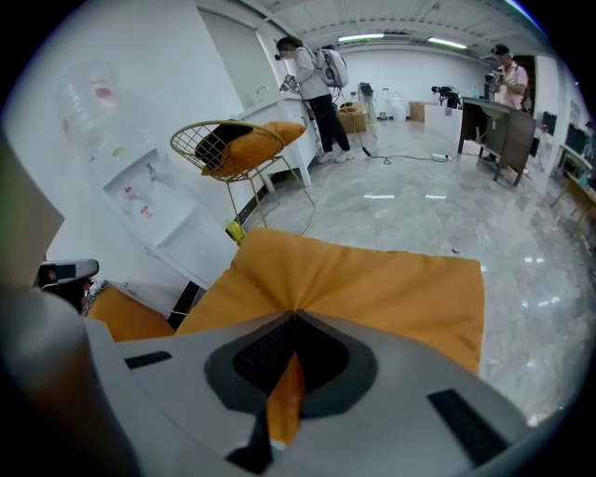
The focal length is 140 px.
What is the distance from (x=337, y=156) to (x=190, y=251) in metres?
1.645

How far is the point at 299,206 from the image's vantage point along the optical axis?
3.454 feet

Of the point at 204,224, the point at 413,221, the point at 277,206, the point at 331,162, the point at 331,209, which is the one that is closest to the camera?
the point at 204,224

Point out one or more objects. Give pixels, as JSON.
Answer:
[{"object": "large orange pillow", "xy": [373, 280]}]

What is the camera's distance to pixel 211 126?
0.735m

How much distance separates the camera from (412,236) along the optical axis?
594 millimetres

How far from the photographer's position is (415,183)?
32.79 inches

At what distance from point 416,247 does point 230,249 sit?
0.940 meters

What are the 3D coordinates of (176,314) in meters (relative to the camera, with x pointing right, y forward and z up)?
(-0.733, 0.638, -0.430)

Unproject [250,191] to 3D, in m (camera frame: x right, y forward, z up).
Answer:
(-0.427, 1.206, 0.477)

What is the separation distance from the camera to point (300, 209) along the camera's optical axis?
102.5 cm

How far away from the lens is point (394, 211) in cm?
73.5

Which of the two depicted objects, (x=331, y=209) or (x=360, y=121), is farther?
(x=360, y=121)

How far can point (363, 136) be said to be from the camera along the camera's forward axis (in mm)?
2032

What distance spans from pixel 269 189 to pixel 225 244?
0.894 m

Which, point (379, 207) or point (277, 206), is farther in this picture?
point (277, 206)

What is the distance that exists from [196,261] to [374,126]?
387.1 centimetres

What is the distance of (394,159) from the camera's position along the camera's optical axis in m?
1.169
